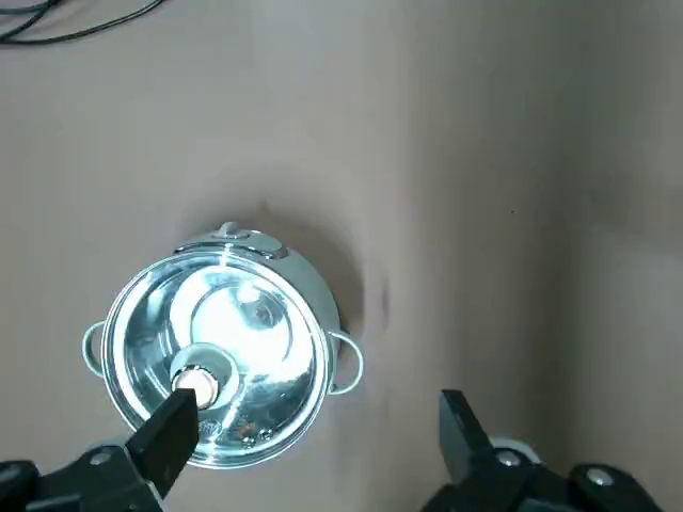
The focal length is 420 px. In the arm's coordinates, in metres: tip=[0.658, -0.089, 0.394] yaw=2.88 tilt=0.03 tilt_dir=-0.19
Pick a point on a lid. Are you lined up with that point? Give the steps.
Lid: pixel (209, 322)
Going straight down, the gripper lands at: (352, 261)
Gap right in the picture ≈ -0.185 m
Gap up in the picture ≈ -0.078 m
Picture right, in the arm's axes = (cos(yaw), sin(yaw)) = (cos(2.88), sin(2.88)) = (-0.966, 0.259)
Picture up, in the arm's axes = (-sin(yaw), cos(yaw)) = (-0.259, -0.966)
Move = gap right × picture right + gap up × picture up = -0.185 × (-0.966, 0.259) + (-0.078) × (-0.259, -0.966) = (0.199, 0.027) m
New position = tip + move = (0.658, -0.089) + (0.199, 0.027) = (0.857, -0.062) m
Length of the move = √(0.199² + 0.027²) = 0.201 m
Lined up (within 0.02 m)? 0.201 ≥ 0.02, so no
